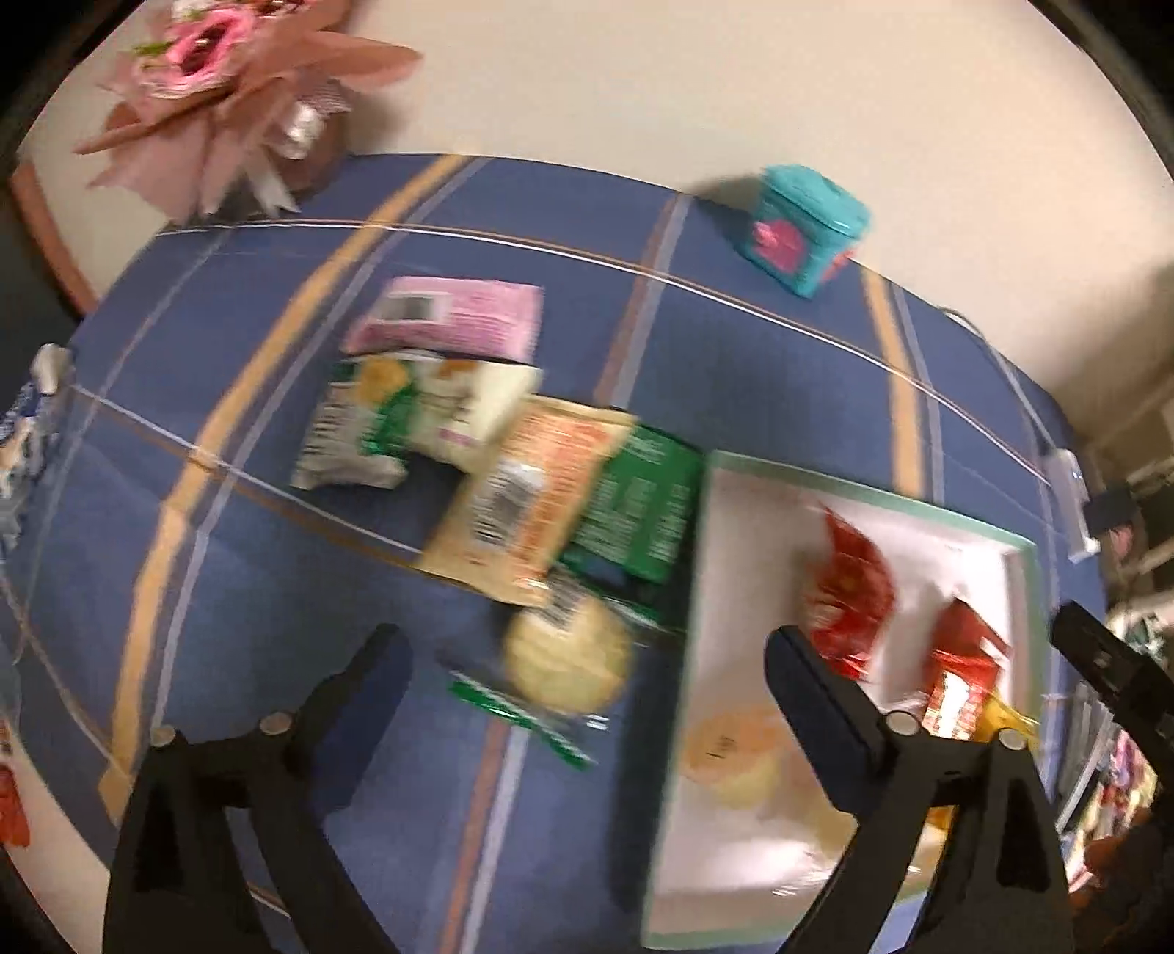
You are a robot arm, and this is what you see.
**Question:** Measuring in pixels up from the bottom edge of the photo, is the pink packet at (470, 316) at a lesser height than the orange-green packet at (511, 518)?
**Answer:** no

**Question:** Suppose the picture is drawn on a screen starting at its bottom row. Which shows up first, the orange-green packet at (511, 518) or the pink packet at (470, 316)?
**Answer:** the orange-green packet

